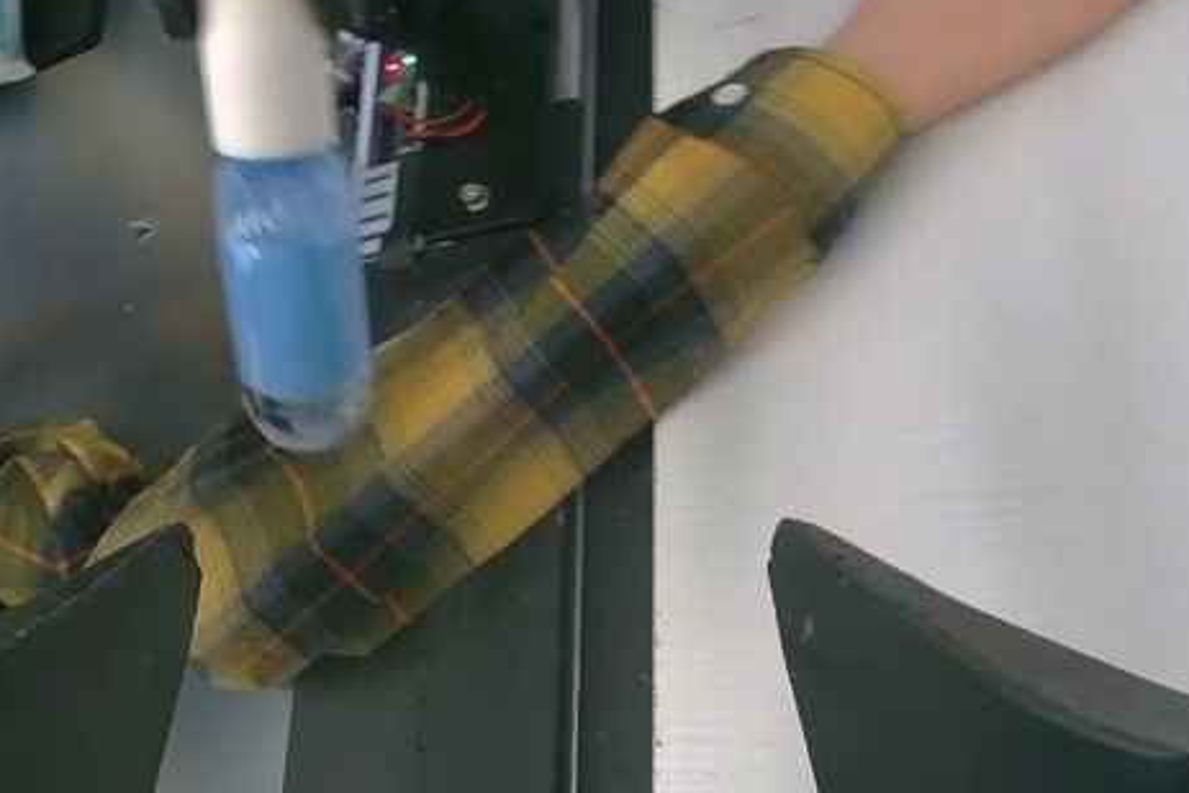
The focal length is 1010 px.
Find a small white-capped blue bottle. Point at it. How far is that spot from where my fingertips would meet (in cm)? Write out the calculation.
Where the fingertips would meet: at (481, 554), depth: about 14.9 cm
Small white-capped blue bottle: at (286, 206), depth: about 13.7 cm
Ahead = object depth - fingertip depth = 13.7 - 14.9 = -1.2 cm
Right of the fingertips: about -2.7 cm
Down from the fingertips: about -4.9 cm
Straight-line distance = sqrt(ahead^2 + right^2 + down^2) = sqrt((-1.2)^2 + (-2.7)^2 + (-4.9)^2) = 5.7 cm
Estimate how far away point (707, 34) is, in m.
0.455
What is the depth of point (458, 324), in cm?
39.9
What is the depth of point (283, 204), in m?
0.137
